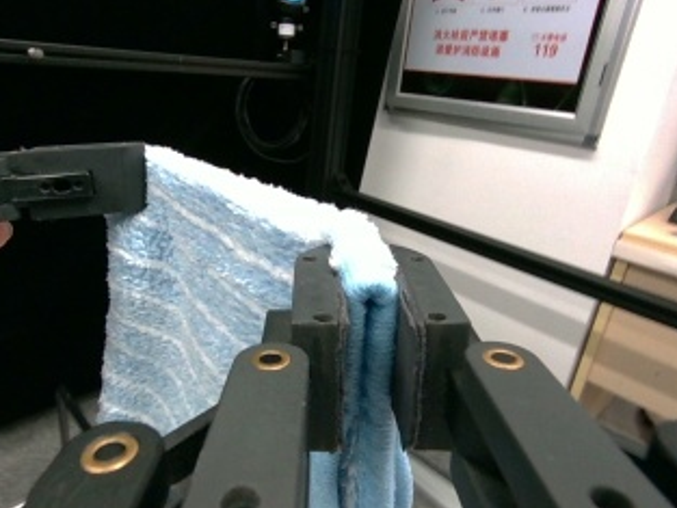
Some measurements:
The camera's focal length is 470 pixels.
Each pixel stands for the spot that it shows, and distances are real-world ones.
The straight-line distance between pixel <232, 18> and pixel <636, 210> is 43 inches.
Of the two, pixel <675, 372> and pixel <673, 195>, the one nearest the camera is pixel <675, 372>.
From the viewpoint of this photo, pixel <232, 18> is 44 inches away.
Relative to the camera, pixel <37, 446> sits at a depth of 50 inches.
The real-world distance between pixel <37, 446> and pixel <200, 148> is approximately 37 inches.
Along the camera's viewing axis, pixel <200, 148> is 48 inches out.
The straight-line distance between pixel <675, 372> and pixel <120, 124> is 56 inches.
